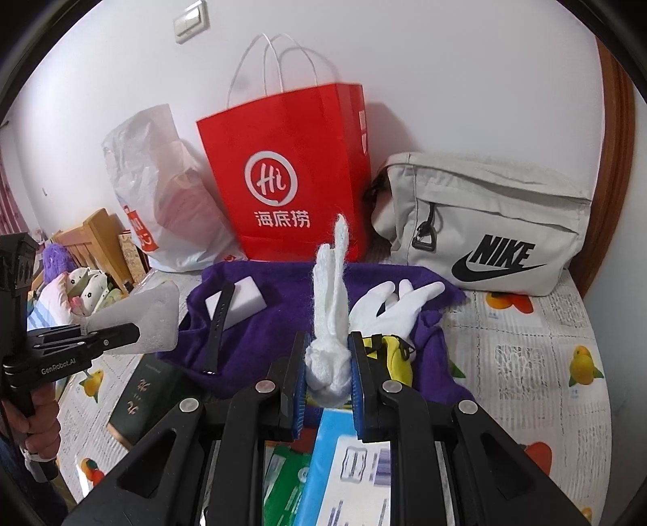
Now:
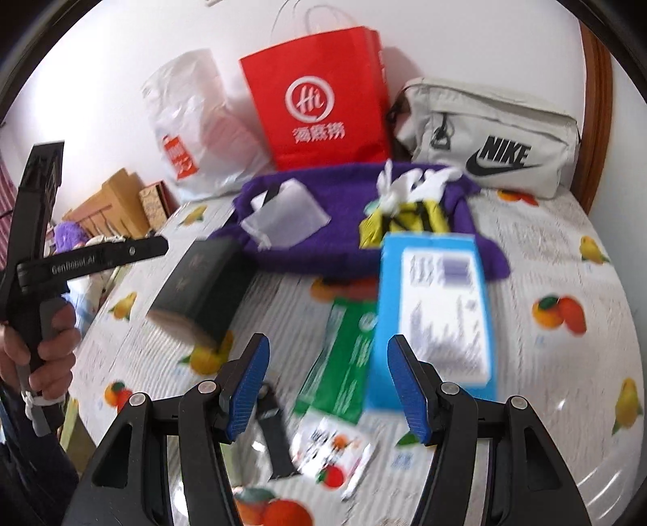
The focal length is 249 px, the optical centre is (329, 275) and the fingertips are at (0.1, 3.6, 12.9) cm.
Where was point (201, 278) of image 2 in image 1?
[147, 411]
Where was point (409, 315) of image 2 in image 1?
[328, 511]
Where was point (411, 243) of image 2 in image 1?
[347, 431]
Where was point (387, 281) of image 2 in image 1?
[314, 471]
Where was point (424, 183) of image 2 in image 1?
[395, 306]
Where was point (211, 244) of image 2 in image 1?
[156, 368]
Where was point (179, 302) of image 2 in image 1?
[129, 431]
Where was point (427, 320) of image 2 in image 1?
[345, 518]
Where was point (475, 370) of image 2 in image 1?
out of view
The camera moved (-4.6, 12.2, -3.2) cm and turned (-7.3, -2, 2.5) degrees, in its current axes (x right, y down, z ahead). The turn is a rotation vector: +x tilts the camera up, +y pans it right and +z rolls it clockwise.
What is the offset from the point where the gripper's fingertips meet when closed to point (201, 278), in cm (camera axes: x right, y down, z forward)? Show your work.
Match in image 1: (147, 411)
Lens distortion: too large to triangulate
Estimated depth ≈ 23.4 cm
Right of the camera ≈ -13.2 cm
Down from the camera ≈ 0.4 cm
From the fingertips = (right, down, depth) - fingertips = (-13.2, 0.4, 23.4) - (0.1, 3.6, 12.9) = (-13.3, -3.2, 10.5) cm
Would closing now pinch that exact spot? no
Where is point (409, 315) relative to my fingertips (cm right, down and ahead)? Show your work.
Match in image 1: (328, 511)
Lens distortion: too large to triangulate
Estimated depth ≈ 16.9 cm
Right of the camera ≈ 5.7 cm
Down from the camera ≈ 2.8 cm
From the fingertips = (right, down, depth) - fingertips = (5.7, 2.8, 16.9) - (0.1, 3.6, 12.9) = (5.6, -0.8, 4.0) cm
Would closing now pinch that exact spot? no
